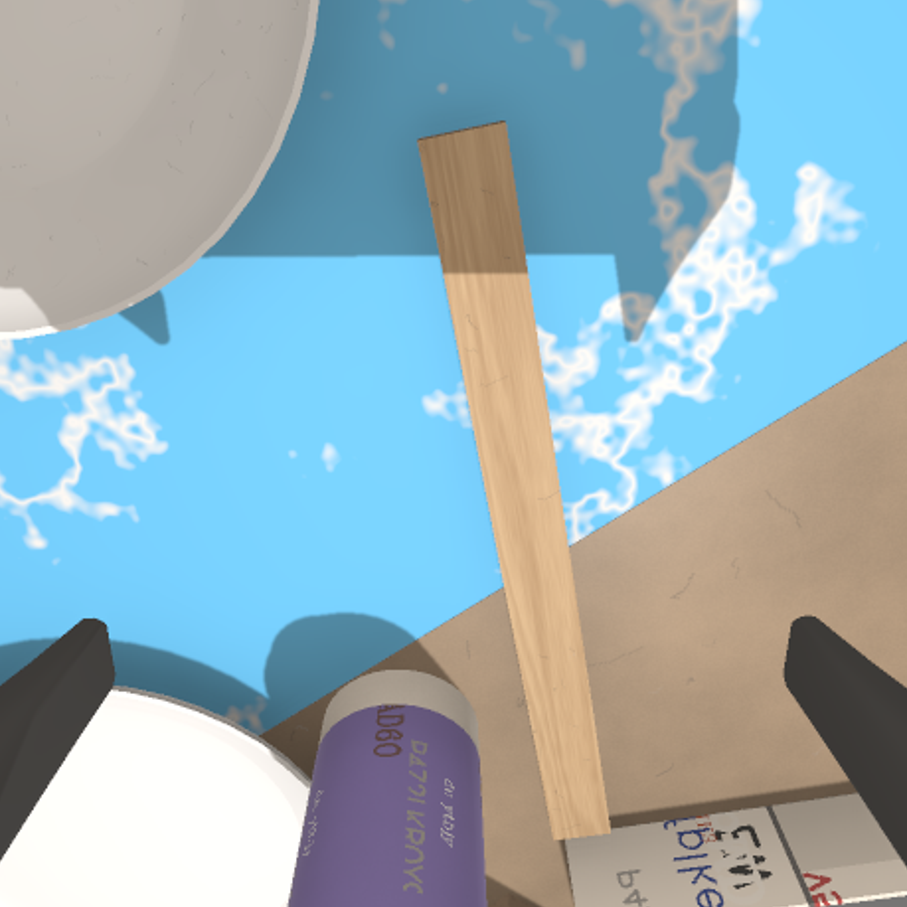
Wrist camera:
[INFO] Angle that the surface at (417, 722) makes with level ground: 90 deg
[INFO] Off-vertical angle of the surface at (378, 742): 0 deg
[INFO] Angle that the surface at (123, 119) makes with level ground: 2 deg
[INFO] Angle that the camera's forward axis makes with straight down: 26 deg
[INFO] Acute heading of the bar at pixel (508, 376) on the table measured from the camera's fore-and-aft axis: 10 deg
